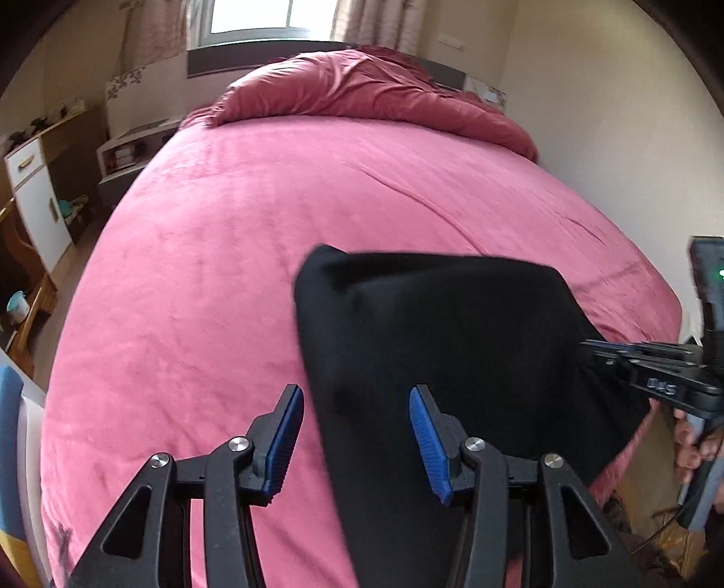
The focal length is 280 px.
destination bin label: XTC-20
1. I want to know how far the crumpled red duvet seen at [362, 86] is from the camera. Use inches.
32.7
2. How far away does the pink bed seen at [226, 271] sit from the point where this was shot in inches?
11.1
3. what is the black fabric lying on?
a bed with a pink cover
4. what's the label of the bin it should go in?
XTC-20
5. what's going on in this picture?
a gripper with blue-padded jaws is in front of a piece of black fabric, while another gripper held by a hand on the right is at the fabric's edge.
